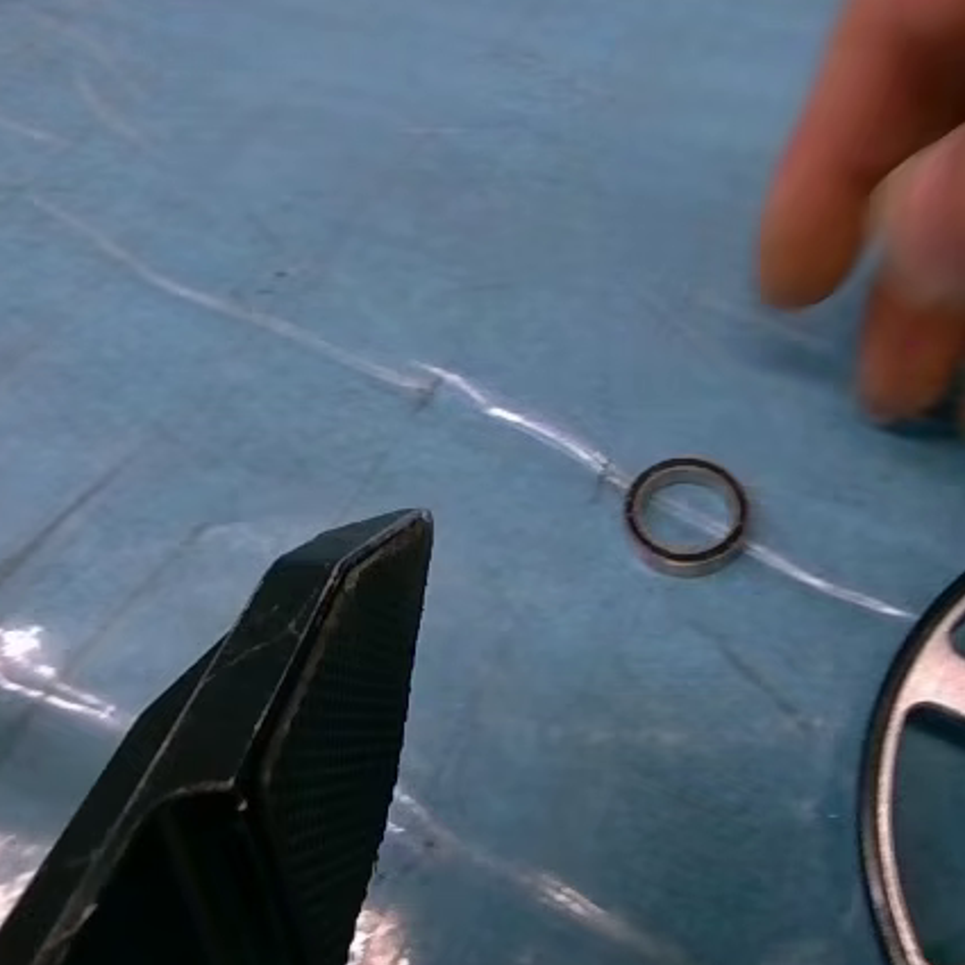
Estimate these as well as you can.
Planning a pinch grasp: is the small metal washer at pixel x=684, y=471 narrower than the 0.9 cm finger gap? no
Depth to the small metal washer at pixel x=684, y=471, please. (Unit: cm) 15.0 cm
